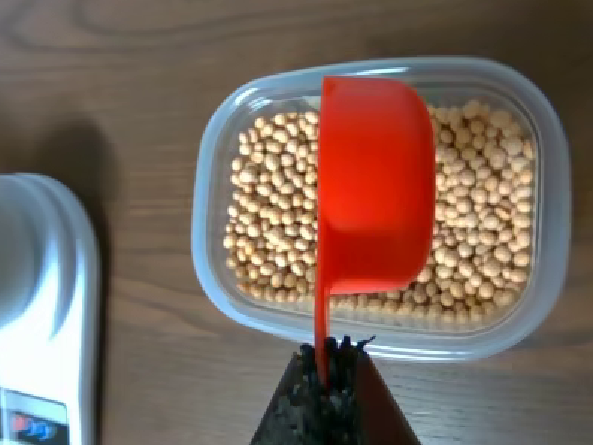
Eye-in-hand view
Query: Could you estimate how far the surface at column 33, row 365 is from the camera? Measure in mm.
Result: Approximately 357 mm.
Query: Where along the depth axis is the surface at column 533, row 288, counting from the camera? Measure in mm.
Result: Approximately 172 mm.
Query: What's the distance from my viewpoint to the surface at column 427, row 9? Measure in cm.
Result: Approximately 26.5 cm.
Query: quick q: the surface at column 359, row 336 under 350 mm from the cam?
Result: Yep.
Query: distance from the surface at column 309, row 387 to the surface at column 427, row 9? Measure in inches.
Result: Approximately 9.6 in.
